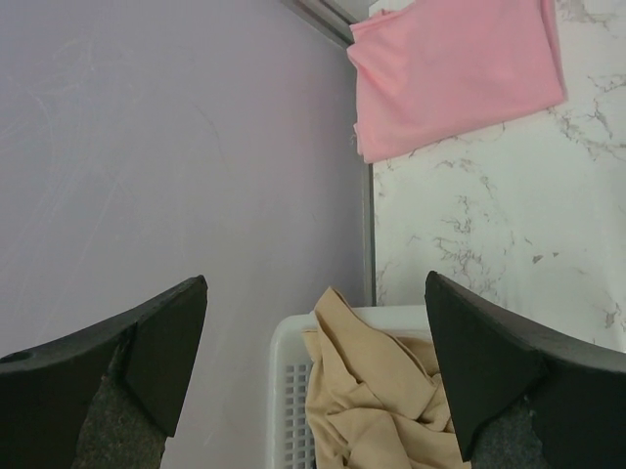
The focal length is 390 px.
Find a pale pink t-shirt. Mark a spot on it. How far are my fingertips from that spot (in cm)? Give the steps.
Where the fingertips would meet: at (314, 283), depth ≈ 14.9 cm
Pale pink t-shirt: at (448, 67), depth ≈ 38.6 cm
Forward = object depth - fingertip depth = 38.6 - 14.9 = 23.7 cm
Right of the fingertips ≈ 13.3 cm
Down from the fingertips ≈ -18.9 cm
Total distance = √(forward² + right² + down²) = √(23.7² + 13.3² + (-18.9)²) = 33.1 cm
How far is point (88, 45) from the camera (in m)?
0.314
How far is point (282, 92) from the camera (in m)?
0.459
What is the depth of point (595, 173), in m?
0.303
